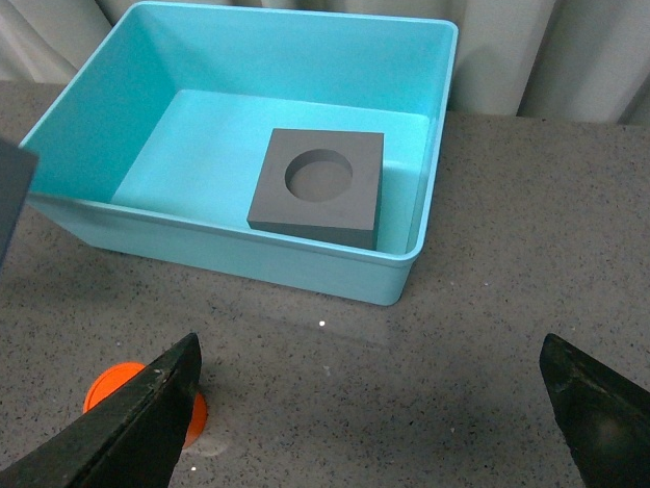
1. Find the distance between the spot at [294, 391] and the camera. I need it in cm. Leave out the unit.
30.9
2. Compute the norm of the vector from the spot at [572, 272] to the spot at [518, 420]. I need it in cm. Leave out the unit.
13.2
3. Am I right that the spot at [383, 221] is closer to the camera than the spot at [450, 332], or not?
no
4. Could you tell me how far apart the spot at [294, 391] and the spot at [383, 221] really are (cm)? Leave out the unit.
16.7
